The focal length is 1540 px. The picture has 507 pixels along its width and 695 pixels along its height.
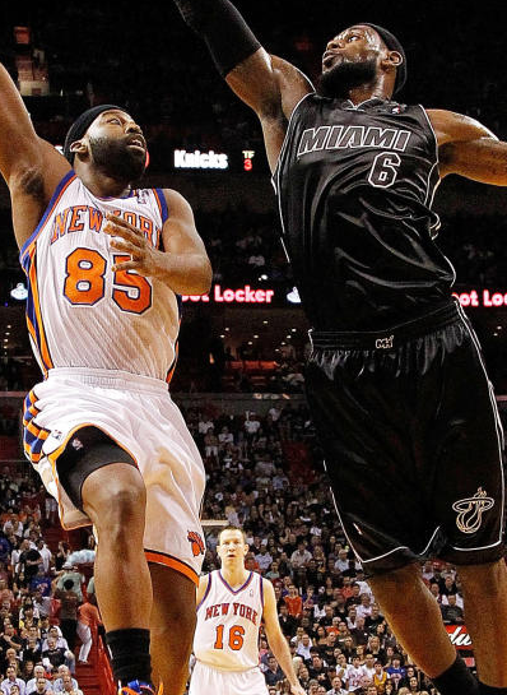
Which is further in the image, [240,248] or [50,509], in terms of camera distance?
[240,248]

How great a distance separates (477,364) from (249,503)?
2485 cm

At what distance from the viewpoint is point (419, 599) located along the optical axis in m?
4.83

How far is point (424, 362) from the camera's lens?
4673 mm

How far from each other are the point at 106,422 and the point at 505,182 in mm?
1498

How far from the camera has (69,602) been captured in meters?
23.5

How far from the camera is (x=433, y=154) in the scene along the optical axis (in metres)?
4.98

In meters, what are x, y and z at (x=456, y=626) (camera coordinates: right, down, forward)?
(2.88, 3.93, 22.26)

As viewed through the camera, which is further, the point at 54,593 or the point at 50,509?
the point at 50,509

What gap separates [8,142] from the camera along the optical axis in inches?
210

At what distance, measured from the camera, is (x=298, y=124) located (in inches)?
201

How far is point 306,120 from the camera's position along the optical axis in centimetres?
510

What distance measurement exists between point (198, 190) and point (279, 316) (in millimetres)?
3764

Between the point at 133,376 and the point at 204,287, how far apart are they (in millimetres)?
567

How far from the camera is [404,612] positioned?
15.8 feet

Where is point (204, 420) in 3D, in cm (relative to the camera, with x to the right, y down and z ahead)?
(-108, 158, 3424)

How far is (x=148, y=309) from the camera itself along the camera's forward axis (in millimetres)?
5151

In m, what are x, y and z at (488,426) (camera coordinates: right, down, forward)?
(0.71, 0.24, 4.69)

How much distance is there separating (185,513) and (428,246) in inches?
45.5

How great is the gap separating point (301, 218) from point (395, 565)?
3.65ft

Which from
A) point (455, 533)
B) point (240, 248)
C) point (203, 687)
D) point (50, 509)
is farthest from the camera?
point (240, 248)

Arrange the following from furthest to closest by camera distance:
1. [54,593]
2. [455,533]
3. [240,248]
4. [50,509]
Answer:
[240,248], [50,509], [54,593], [455,533]

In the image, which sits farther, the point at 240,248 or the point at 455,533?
the point at 240,248
